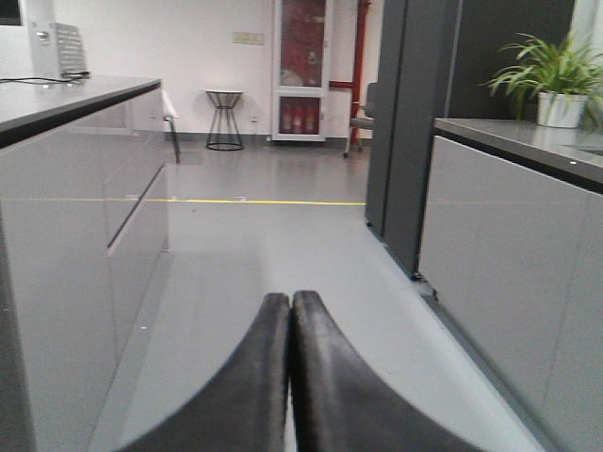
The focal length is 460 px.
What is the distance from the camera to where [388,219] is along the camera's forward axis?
2.731 metres

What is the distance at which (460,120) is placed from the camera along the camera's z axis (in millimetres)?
2063

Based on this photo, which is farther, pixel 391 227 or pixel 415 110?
pixel 391 227

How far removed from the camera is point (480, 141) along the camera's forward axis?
172.7 cm

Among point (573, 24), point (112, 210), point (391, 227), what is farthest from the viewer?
point (391, 227)

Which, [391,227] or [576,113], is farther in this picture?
[391,227]

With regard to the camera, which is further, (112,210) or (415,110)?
(415,110)

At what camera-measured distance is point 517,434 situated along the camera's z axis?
1398mm

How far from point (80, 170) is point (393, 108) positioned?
195.7 centimetres

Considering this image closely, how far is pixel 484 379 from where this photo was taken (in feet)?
5.382

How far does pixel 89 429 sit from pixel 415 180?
1.764 meters

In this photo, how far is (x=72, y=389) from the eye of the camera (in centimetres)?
102.6

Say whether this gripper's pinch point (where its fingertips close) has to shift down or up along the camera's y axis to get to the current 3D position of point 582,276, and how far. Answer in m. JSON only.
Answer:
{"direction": "down", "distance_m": 0.151}

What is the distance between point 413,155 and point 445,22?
2.094ft

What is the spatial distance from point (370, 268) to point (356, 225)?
718mm

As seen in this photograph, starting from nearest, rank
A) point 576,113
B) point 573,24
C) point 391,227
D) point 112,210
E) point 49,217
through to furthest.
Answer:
point 49,217
point 112,210
point 576,113
point 573,24
point 391,227

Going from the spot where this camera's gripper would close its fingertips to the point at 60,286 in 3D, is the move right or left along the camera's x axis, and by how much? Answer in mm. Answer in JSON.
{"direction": "left", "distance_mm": 463}

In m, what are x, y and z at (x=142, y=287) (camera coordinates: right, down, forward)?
(-0.582, 0.323, 1.851)

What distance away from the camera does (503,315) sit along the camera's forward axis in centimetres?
156.6

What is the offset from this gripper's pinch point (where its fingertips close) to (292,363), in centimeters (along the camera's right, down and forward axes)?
(0.0, 0.4, -1.9)

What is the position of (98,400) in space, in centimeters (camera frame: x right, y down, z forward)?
(-50.5, 51.5, 124.2)

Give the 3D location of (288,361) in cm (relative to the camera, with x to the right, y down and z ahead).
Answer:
(0.0, 3.1, 9.5)

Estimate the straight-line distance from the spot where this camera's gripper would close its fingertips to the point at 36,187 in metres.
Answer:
0.849

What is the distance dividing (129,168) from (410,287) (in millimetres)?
1462

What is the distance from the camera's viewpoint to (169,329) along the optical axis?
1826 millimetres

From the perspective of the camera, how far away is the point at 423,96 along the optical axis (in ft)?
7.377

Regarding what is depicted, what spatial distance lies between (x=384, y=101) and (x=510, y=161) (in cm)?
132.9
